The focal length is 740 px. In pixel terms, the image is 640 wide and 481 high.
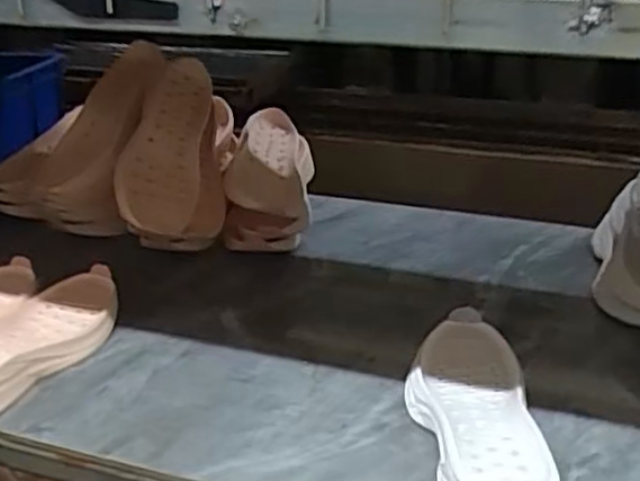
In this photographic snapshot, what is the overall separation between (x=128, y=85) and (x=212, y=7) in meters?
0.66

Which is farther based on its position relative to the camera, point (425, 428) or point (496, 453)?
point (425, 428)

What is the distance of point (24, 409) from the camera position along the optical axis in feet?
2.24

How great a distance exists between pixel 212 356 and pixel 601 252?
1.671 feet

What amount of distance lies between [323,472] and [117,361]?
268 millimetres

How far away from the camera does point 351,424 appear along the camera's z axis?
672mm

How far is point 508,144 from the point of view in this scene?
2043 millimetres

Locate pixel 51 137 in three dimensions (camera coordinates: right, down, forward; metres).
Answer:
(-0.422, -0.161, 1.156)

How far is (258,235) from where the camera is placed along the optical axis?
94.9 centimetres

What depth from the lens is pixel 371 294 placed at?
978mm

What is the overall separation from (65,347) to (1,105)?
0.64 meters

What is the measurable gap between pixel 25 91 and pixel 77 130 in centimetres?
23.4

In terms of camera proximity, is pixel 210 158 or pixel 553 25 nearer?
pixel 553 25

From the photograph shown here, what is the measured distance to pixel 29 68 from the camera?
1.30 m

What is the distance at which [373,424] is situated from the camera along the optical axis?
2.203 feet

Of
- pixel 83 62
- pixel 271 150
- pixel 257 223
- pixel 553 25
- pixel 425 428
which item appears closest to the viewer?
pixel 553 25

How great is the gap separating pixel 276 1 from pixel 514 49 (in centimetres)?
13.3

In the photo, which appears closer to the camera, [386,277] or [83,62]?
[386,277]

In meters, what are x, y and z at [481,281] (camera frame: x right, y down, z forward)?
(0.201, 0.050, 0.927)

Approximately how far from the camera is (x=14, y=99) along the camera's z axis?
1.24m

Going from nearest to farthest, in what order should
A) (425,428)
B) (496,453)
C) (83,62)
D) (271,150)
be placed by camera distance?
(496,453) < (425,428) < (271,150) < (83,62)

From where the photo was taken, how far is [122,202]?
911mm

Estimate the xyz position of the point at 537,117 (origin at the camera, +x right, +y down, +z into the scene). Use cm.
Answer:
(61.8, -34.9, 212.5)
